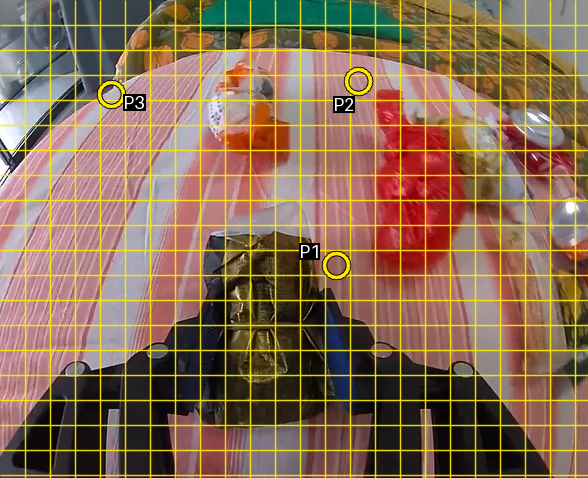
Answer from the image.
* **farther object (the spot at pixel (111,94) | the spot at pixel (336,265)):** the spot at pixel (111,94)
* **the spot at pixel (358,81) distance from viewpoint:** 25.3 cm
